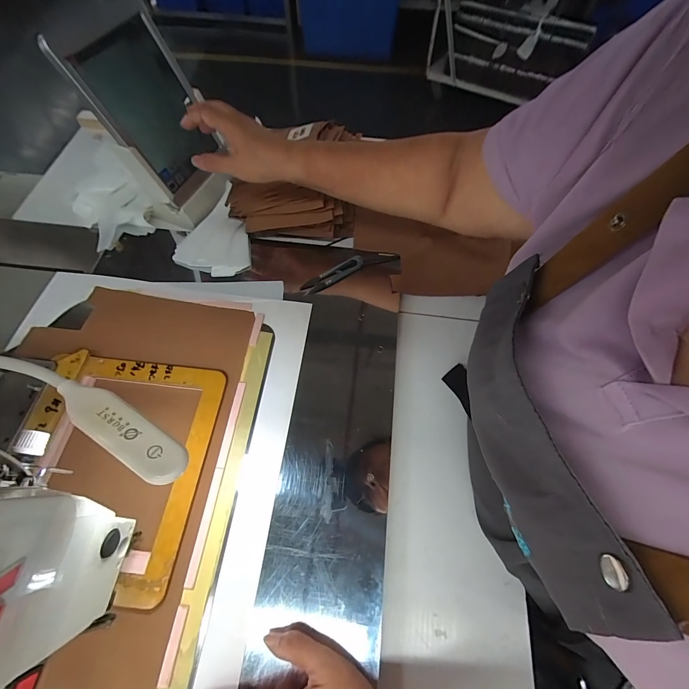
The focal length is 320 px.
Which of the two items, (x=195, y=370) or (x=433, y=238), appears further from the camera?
(x=433, y=238)

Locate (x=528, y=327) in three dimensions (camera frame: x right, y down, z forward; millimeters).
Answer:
(127, -12, 221)

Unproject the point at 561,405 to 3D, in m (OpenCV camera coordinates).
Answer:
(0.129, 0.036, 0.190)

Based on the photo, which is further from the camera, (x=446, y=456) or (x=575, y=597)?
(x=446, y=456)

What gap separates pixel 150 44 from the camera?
1.354 ft

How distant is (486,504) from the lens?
0.331m

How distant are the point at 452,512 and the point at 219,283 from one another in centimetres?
42.8

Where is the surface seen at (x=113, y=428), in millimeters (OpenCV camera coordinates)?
(-156, 57, 217)

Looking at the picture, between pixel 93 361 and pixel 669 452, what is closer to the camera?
pixel 669 452

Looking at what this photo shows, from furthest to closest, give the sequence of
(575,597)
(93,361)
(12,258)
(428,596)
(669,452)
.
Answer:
(12,258), (93,361), (428,596), (575,597), (669,452)

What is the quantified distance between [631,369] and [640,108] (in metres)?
0.148

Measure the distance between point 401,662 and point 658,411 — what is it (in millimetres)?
331

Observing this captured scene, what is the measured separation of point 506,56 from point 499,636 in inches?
97.23

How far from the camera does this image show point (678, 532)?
0.142 meters

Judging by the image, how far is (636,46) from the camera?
7.34 inches

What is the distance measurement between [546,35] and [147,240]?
2.306 metres

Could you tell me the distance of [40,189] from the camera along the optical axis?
0.591m

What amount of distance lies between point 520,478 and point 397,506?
19.3 centimetres

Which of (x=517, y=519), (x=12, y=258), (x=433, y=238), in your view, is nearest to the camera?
(x=517, y=519)

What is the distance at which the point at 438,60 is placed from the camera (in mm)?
2010

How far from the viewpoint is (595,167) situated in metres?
0.204

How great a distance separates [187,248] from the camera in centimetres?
48.9

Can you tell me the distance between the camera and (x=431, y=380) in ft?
1.418
